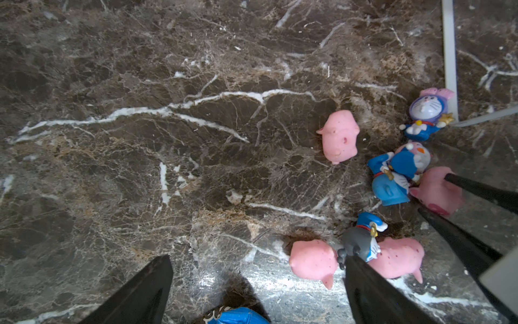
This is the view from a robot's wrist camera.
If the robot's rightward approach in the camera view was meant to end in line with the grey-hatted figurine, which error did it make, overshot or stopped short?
Stopped short.

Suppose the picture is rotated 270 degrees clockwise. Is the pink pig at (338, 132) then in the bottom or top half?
Top.

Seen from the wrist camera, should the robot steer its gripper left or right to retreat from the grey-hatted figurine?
Left.

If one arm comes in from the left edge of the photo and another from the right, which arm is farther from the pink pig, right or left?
Left.

